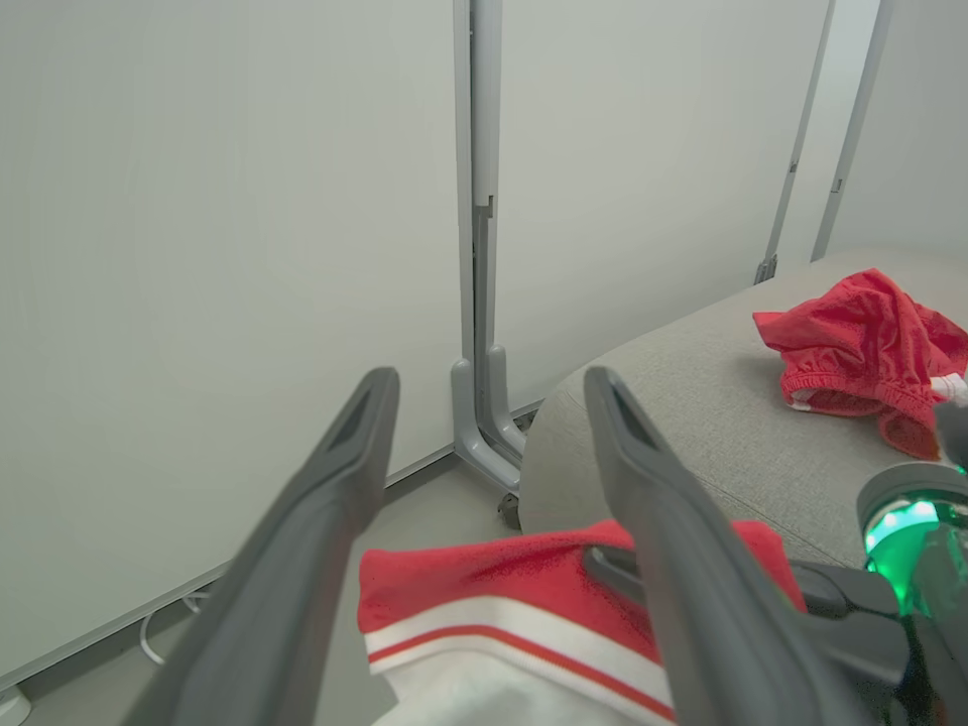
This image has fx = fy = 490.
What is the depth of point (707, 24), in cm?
91.5
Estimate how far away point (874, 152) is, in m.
1.226
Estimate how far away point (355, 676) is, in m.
0.601
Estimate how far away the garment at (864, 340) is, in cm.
44.6
